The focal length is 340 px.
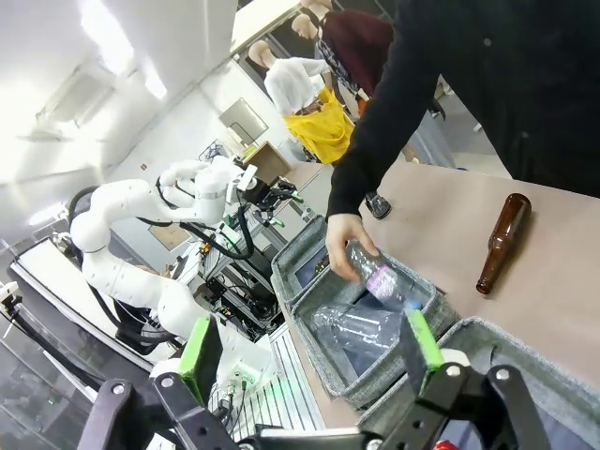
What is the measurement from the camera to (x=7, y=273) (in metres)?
2.735

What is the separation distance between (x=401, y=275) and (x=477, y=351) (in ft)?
0.704

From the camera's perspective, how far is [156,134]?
17.220 ft

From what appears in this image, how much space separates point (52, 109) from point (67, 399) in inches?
116.47

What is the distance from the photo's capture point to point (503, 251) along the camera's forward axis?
0.471 meters

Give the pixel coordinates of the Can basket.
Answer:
(527, 372)

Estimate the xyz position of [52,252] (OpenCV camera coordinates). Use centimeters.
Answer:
(-313.2, 25.5, 349.8)

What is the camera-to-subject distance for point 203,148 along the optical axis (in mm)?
5464

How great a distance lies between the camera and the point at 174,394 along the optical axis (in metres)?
0.091

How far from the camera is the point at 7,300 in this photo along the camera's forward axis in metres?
0.459

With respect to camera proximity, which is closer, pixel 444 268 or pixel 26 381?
pixel 444 268

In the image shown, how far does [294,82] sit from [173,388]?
8.012ft

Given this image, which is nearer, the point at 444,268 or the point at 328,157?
the point at 444,268

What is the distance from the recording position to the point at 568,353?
31.0 cm

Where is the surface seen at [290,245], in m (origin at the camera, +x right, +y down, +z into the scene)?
(-0.031, 0.038, 1.023)

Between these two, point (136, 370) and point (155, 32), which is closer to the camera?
point (155, 32)

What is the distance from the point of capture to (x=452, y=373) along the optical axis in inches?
3.63

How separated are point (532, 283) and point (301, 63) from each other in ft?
7.581
